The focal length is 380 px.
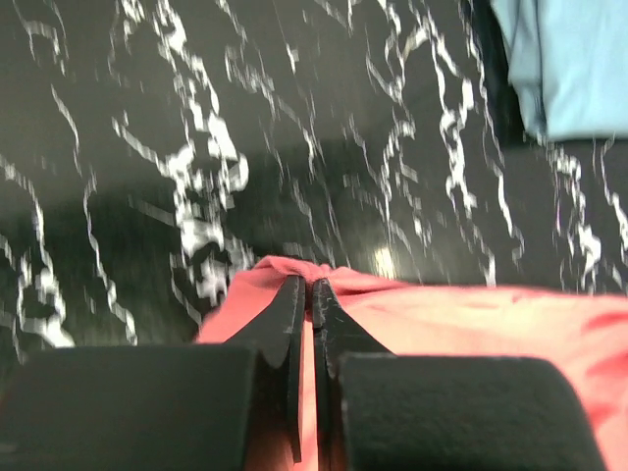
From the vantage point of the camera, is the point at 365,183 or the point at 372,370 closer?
the point at 372,370

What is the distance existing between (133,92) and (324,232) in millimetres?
160

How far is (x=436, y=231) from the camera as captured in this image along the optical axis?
316 millimetres

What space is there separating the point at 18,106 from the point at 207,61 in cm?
11.9

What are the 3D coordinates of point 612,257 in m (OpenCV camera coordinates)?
(0.299, 0.019, 0.380)

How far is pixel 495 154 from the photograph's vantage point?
341 mm

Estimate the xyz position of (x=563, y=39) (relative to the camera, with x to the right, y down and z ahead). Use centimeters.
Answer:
(21.1, -16.9, 32.1)

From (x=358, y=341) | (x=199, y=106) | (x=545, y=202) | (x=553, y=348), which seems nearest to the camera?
(x=358, y=341)

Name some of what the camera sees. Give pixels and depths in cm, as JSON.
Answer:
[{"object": "blue t-shirt", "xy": [579, 59], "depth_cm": 32.5}, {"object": "marbled counter", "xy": [147, 118], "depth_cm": 25.1}, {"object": "red t-shirt", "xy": [471, 314], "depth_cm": 30.1}]

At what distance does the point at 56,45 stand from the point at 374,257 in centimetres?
25.5

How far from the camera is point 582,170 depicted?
375mm

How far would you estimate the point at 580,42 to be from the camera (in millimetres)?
325

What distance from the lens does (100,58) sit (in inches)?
9.63

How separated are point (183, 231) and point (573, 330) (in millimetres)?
332

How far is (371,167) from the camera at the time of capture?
30.1cm

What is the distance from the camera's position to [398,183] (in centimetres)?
30.8

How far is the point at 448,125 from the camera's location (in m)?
0.327

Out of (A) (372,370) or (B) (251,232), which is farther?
(B) (251,232)
